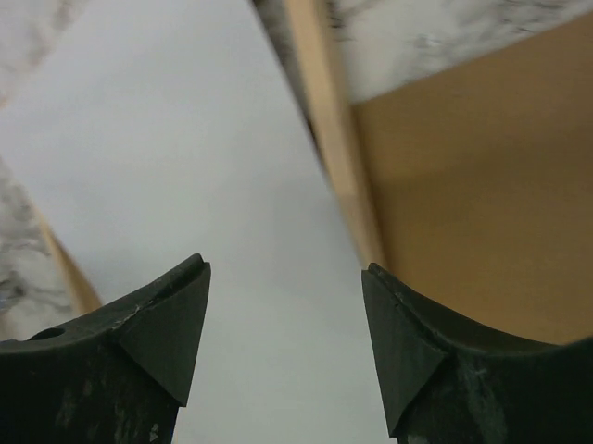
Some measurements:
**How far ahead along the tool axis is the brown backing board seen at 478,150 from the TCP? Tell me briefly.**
The approach-axis offset between the TCP and the brown backing board seen at 478,150 is 6.9cm.

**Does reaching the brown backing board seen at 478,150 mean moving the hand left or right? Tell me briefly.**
Relative to my fingers, the brown backing board seen at 478,150 is on my right.

